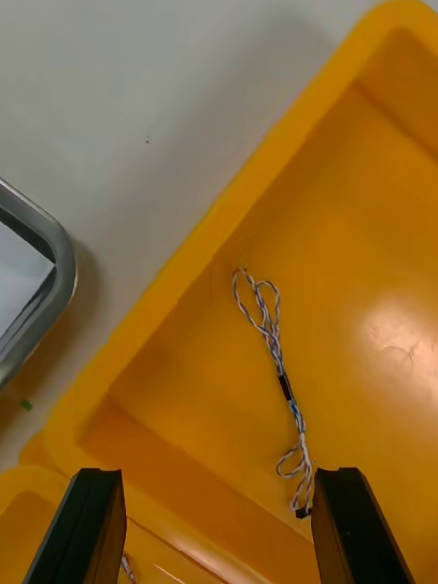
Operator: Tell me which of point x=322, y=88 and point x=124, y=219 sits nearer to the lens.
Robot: Point x=322, y=88
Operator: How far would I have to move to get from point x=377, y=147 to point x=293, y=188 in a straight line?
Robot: Approximately 6.5 centimeters
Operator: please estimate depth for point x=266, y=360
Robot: Approximately 29.0 centimeters
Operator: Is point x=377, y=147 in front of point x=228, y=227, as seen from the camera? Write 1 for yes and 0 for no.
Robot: 0
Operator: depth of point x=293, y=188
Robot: Approximately 27.8 centimeters
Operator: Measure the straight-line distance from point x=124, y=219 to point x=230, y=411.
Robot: Approximately 14.7 centimeters
